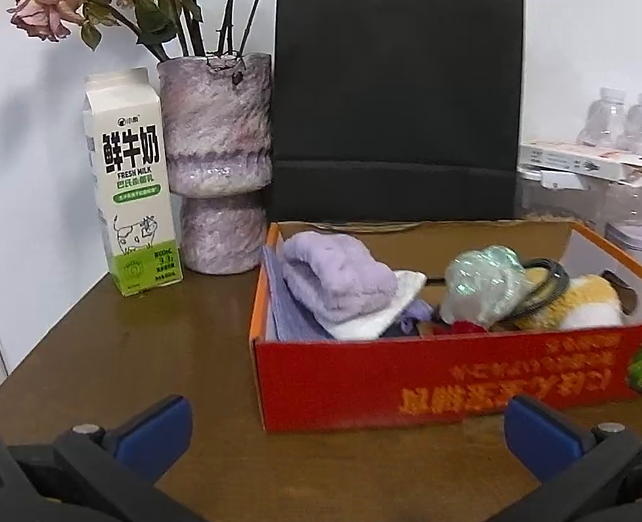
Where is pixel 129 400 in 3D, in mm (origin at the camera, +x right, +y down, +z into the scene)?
(-142, 101, 332)

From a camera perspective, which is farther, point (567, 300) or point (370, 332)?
point (567, 300)

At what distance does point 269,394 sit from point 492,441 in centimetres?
14.5

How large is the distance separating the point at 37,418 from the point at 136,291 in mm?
211

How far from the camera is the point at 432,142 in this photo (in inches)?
18.69

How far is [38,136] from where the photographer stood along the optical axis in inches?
23.99

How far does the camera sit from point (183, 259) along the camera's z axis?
1.829ft

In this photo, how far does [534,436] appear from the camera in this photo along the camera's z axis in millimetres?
114

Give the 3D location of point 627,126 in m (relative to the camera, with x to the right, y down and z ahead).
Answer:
(0.400, -0.182, 0.538)

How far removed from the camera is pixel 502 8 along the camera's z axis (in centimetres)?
41.1

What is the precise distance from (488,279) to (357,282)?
0.100m

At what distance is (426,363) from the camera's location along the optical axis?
10.98 inches

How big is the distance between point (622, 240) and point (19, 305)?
2.932ft

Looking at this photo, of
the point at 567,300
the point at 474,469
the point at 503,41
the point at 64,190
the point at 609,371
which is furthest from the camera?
the point at 64,190

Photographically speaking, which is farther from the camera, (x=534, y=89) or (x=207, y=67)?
(x=534, y=89)

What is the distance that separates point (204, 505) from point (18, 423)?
0.170 meters

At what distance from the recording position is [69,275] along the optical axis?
2.256 ft

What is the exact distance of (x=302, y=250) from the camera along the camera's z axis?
0.358m

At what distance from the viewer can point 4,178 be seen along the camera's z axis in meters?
0.635

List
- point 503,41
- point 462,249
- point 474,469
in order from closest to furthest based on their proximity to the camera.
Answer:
point 474,469, point 503,41, point 462,249

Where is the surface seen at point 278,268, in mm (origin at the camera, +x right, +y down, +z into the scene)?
(-32, 6, 370)

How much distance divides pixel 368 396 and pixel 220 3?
0.493 meters
